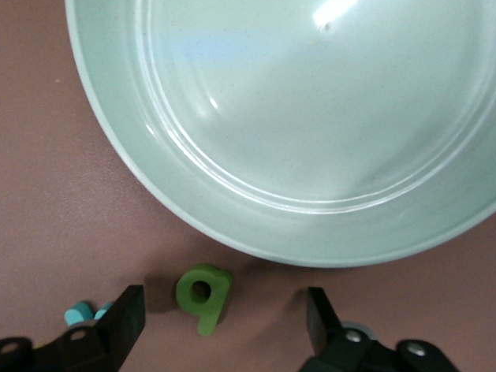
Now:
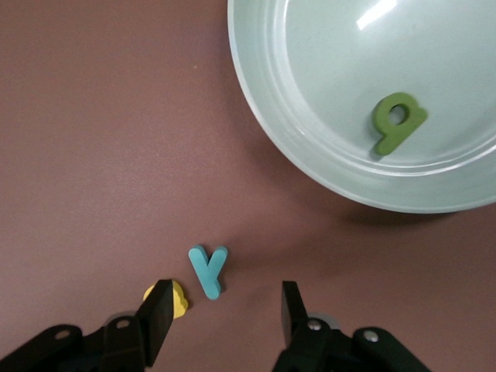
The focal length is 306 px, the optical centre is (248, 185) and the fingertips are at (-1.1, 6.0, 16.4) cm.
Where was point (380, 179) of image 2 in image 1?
[292, 219]
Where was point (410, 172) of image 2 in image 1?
[330, 207]
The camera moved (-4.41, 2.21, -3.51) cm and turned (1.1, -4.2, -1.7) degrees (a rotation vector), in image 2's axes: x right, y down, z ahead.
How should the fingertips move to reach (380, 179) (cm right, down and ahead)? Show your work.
Same point in image 1: (292, 219)
Lens distortion: small
With the camera's turn undone = (292, 219) rotated by (-1.1, 4.2, 1.7) degrees = (314, 227)
Shift in x = 314 - 380 = -66 px
Pixels from centre = 314 - 248 = 66 px
Depth = (focal length * move right - pixels from centre * move ahead) / shift = (306 * (-4.41) - 66 * (-3.51)) / (-66) = (-1349.46 - (-231.66)) / (-66) = -1117.8 / (-66) = 16.9 cm
Right of the camera = (x - centre x) * depth / focal length = (380 - 248) * 16.9 / 306 = 7.3 cm
Down from the camera = (y - centre y) * depth / focal length = (179 - 185) * 16.9 / 306 = -0.3 cm
From the fingertips = (right, down, depth) - fingertips = (7.3, -0.3, 16.9) - (-1.1, 6.0, 16.4) = (8.4, -6.3, 0.5) cm
Would closing now pinch that exact spot? no
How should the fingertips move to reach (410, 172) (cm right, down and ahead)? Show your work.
Same point in image 1: (330, 207)
Lens distortion: small
With the camera's turn undone = (330, 207) rotated by (-1.1, 4.2, 1.7) degrees = (354, 216)
Shift in x = 354 - 410 = -56 px
Pixels from centre = 354 - 248 = 106 px
Depth = (focal length * move right - pixels from centre * move ahead) / shift = (306 * (-4.41) - 106 * (-3.51)) / (-56) = (-1349.46 - (-372.06)) / (-56) = -977.4 / (-56) = 17.5 cm
Right of the camera = (x - centre x) * depth / focal length = (410 - 248) * 17.5 / 306 = 9.3 cm
Down from the camera = (y - centre y) * depth / focal length = (172 - 185) * 17.5 / 306 = -0.7 cm
From the fingertips = (right, down, depth) - fingertips = (9.3, -0.7, 17.5) - (-1.1, 6.0, 16.4) = (10.4, -6.7, 1.1) cm
Would closing now pinch that exact spot? no
